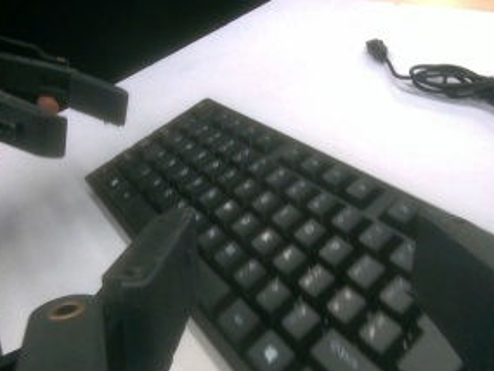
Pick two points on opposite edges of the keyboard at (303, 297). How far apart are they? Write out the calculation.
Physical size ~ 12.6 cm
Edge pixels: (225, 359), (424, 203)
Size in the image = sqrt((424 - 225)**2 + (359 - 203)**2) = 253 px
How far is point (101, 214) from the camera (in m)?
0.288
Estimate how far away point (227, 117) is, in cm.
30.5
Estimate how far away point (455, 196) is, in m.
0.223
